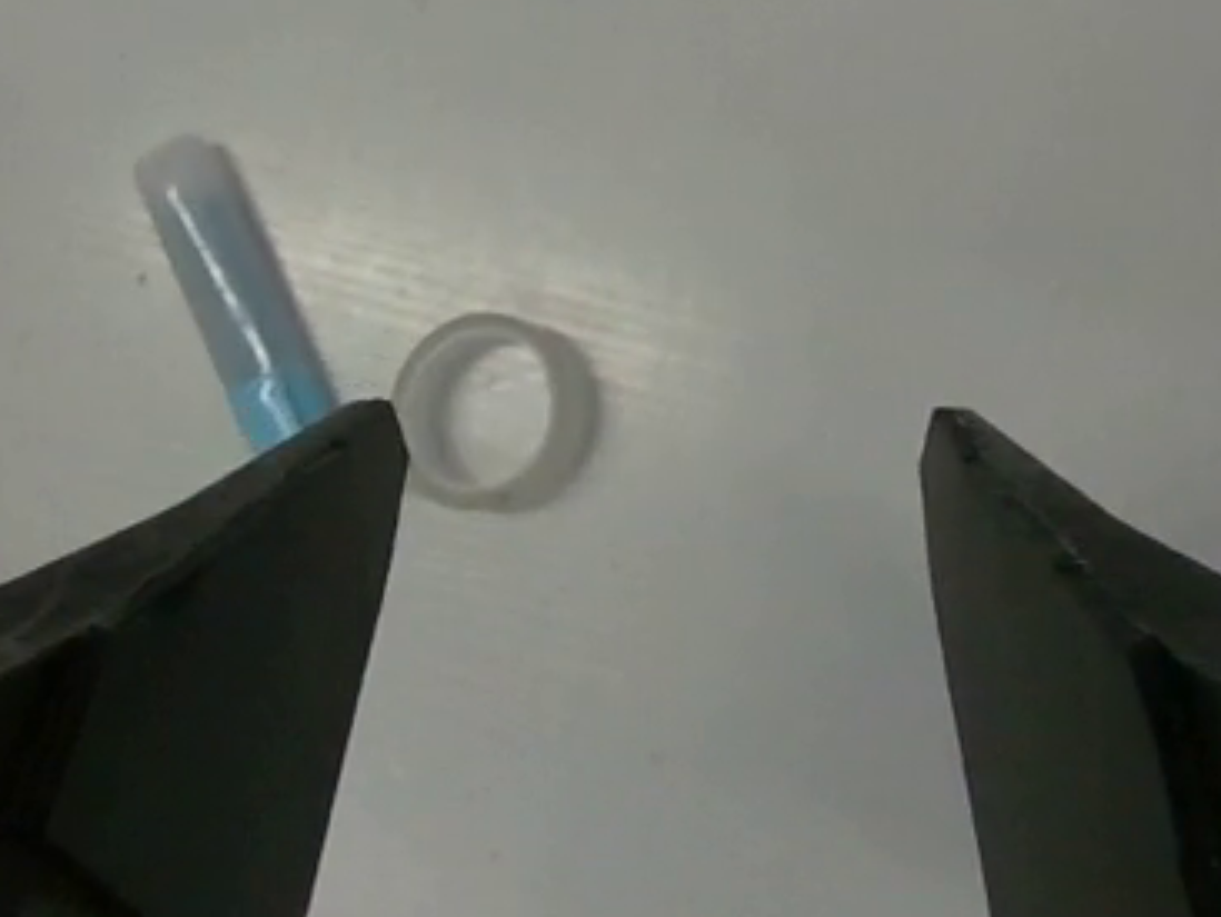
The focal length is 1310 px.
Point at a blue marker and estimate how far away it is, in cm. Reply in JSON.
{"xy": [265, 361], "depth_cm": 35.2}
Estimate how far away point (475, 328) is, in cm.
36.0
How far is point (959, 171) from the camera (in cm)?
35.1
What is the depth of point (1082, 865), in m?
0.09
